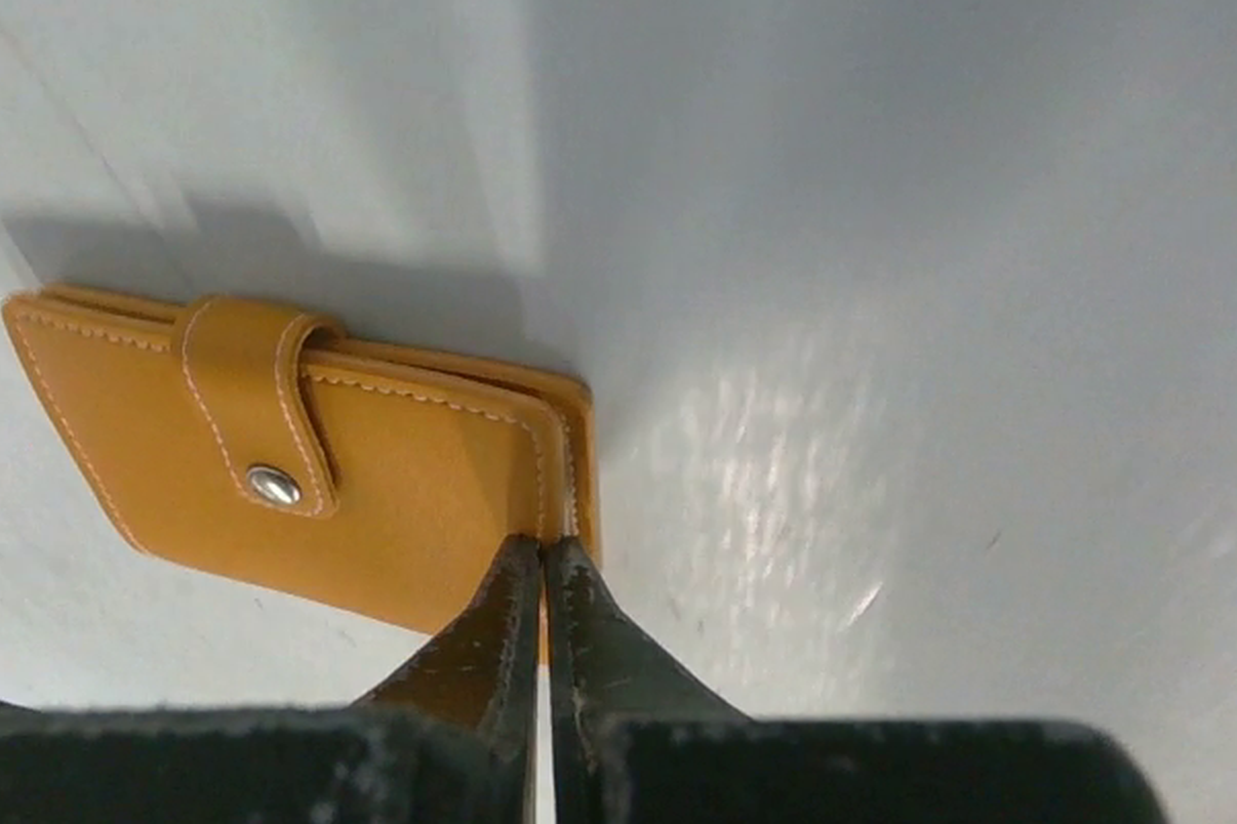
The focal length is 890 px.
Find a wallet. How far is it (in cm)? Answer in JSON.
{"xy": [327, 464], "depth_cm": 14.8}
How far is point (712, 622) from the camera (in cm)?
17.6
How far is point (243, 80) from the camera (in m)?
0.11
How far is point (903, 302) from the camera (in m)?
0.11
